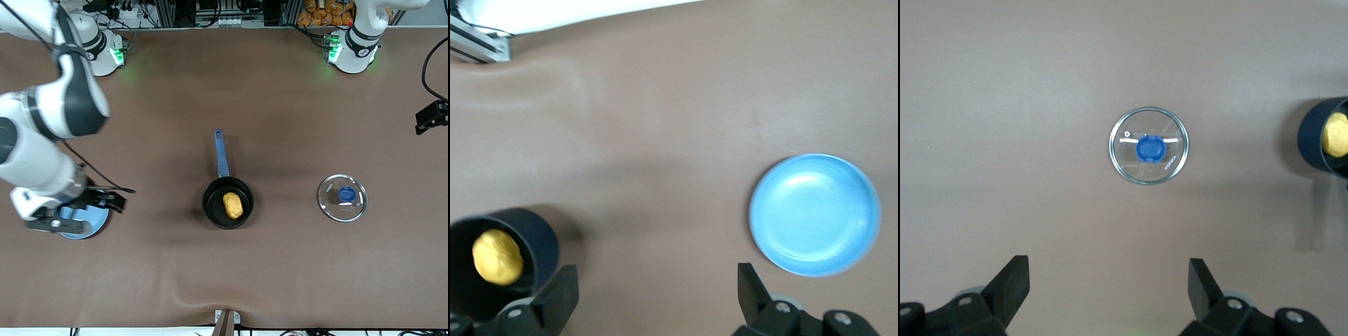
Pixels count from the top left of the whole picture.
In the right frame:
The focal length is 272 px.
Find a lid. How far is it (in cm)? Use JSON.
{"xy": [1148, 145], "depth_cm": 55.5}
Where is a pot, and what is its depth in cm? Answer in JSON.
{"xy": [1311, 139], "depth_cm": 54.3}
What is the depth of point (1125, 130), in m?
0.598
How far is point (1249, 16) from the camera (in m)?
0.550
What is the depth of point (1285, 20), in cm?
55.0
